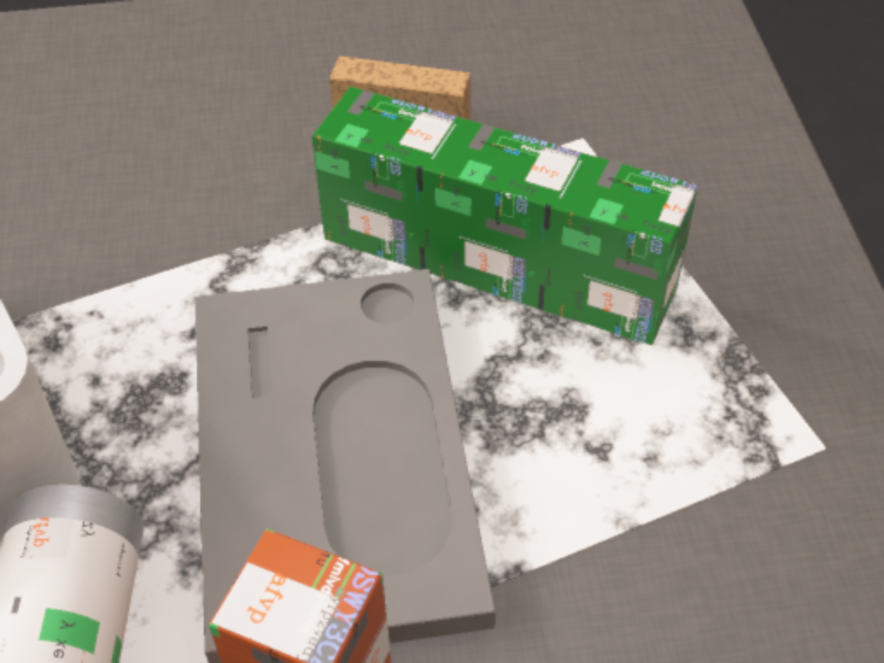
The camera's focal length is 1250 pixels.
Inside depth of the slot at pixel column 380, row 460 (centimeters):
0.5
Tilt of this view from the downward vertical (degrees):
40
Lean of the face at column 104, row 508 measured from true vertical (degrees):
51
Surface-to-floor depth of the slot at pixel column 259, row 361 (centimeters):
0.3
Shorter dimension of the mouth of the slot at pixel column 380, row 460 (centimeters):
5.3
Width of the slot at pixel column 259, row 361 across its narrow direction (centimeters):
0.9
